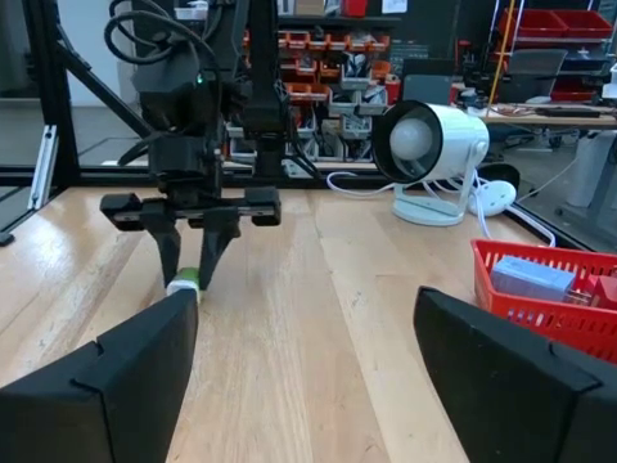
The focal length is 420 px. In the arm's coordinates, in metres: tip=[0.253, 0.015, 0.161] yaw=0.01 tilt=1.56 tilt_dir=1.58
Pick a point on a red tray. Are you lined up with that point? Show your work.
Red tray: pixel (591, 328)
Spot straight below the gripper: below the picture
Gap right in the picture ≈ 0.234 m
Gap up in the picture ≈ 0.165 m
Picture right, in the arm's axes = (cos(yaw), sin(yaw)) = (cos(0.01), sin(0.01)) = (1.000, 0.010)
Picture up, in the arm's axes = (-sin(yaw), cos(yaw)) = (-0.010, 1.000)
Move = gap right × picture right + gap up × picture up = 0.234 × (1.000, 0.010) + 0.165 × (-0.010, 1.000) = (0.232, 0.167) m
Goal = tip + move = (0.253, 0.015) + (0.232, 0.167) = (0.485, 0.182) m
Length of the move = √(0.232² + 0.167²) = 0.286 m
Lined up (within 0.02 m)? 0.286 ≥ 0.02, so no
